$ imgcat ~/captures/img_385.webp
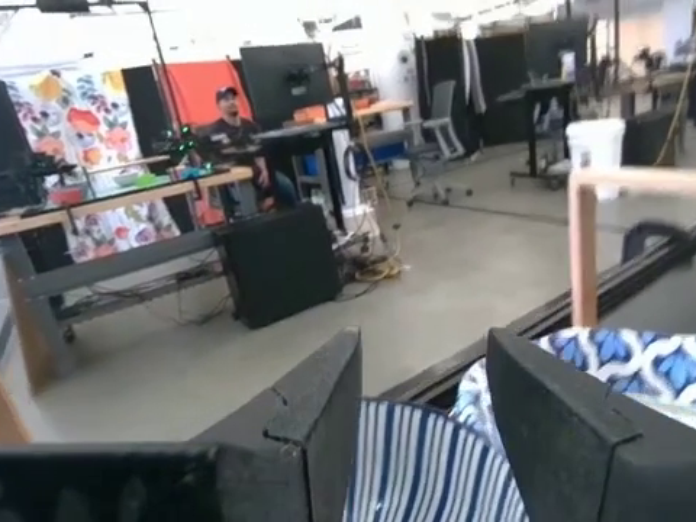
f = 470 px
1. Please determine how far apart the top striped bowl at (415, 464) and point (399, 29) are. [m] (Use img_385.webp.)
5.26m
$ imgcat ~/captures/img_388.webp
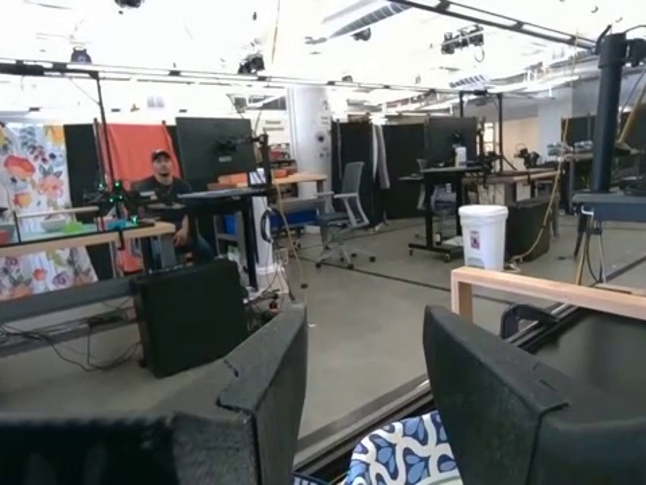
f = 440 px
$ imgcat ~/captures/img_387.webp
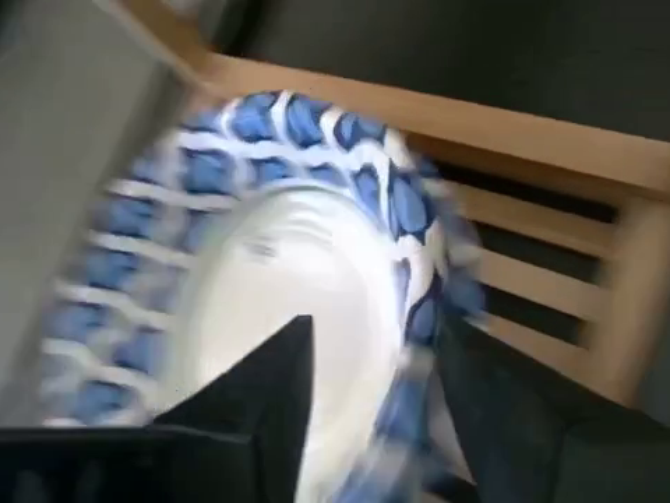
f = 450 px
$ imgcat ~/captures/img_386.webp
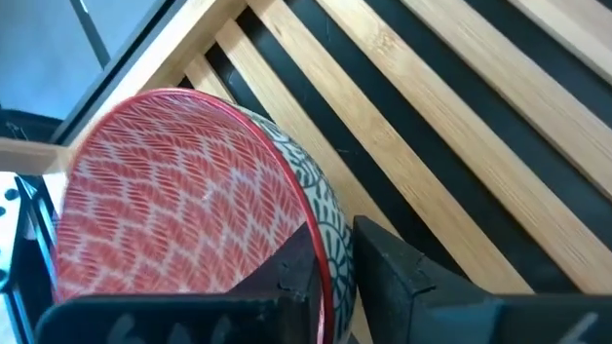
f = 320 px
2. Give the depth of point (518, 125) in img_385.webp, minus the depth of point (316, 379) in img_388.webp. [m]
2.44m
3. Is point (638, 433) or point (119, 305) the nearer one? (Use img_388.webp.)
point (638, 433)
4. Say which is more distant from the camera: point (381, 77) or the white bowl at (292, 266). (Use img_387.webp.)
point (381, 77)
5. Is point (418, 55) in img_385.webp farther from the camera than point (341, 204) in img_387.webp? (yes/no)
yes
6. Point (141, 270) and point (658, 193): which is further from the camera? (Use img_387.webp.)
point (141, 270)
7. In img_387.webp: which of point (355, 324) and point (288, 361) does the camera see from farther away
point (355, 324)
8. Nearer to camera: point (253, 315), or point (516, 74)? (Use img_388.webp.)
point (253, 315)
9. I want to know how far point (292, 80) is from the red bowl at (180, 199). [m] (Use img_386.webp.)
0.08m
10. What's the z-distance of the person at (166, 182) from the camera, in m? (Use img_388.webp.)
3.13m
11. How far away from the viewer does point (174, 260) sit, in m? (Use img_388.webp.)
2.93m
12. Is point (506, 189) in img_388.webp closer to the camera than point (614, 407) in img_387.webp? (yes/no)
no
